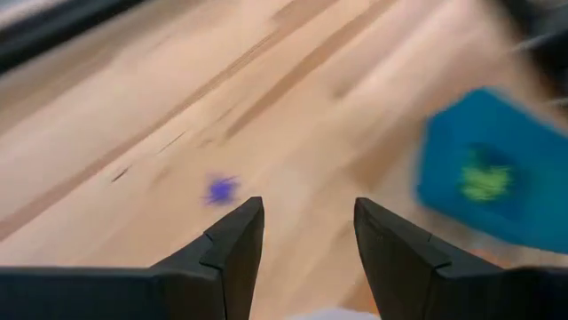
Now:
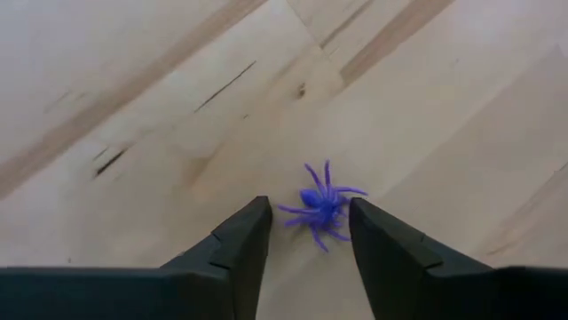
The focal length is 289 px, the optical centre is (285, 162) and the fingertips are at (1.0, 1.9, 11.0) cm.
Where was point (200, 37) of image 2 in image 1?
[163, 121]
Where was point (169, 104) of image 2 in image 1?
[147, 149]
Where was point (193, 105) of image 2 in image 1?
[158, 149]
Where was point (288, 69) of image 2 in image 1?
[202, 132]
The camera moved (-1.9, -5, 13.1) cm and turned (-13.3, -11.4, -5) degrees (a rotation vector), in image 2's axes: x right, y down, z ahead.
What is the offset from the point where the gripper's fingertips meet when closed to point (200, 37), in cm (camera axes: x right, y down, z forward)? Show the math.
In image 1: (163, 121)
Lens distortion: small, but the shift is too small to rely on once the turn is undone
Estimated depth ≈ 9.9 cm
Right of the camera = (x - centre x) * depth / focal length = (200 - 285) * 9.9 / 289 = -2.9 cm
Down from the camera = (y - centre y) * depth / focal length = (37 - 162) * 9.9 / 289 = -4.3 cm
Offset = (right, down, depth) - fingertips = (-2.9, -4.3, 9.9) - (1.0, 1.9, 11.0) = (-3.9, -6.2, -1.1) cm
If I closed now, would that point be between the fingertips? no
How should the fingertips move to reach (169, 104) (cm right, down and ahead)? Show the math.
In image 1: (147, 149)
Lens distortion: too large to triangulate
Estimated depth ≈ 9.8 cm
Right of the camera = (x - centre x) * depth / focal length = (169 - 285) * 9.8 / 289 = -3.9 cm
Down from the camera = (y - centre y) * depth / focal length = (104 - 162) * 9.8 / 289 = -2.0 cm
Offset = (right, down, depth) - fingertips = (-3.9, -2.0, 9.8) - (1.0, 1.9, 11.0) = (-4.9, -3.9, -1.2) cm
If I closed now, would that point be between the fingertips? no
